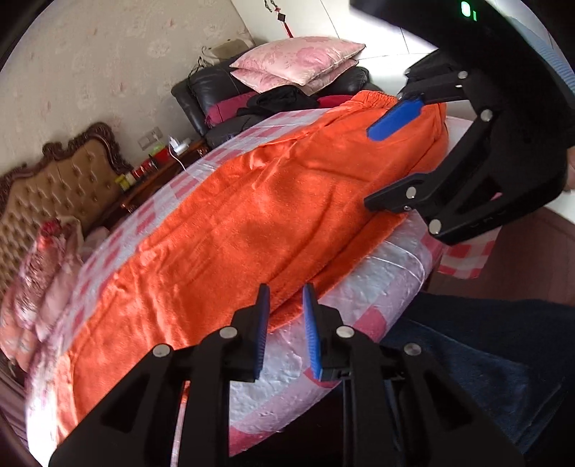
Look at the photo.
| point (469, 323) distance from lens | 13.4 cm. |
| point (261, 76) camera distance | 94.3 cm. |
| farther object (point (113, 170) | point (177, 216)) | Point (113, 170). |
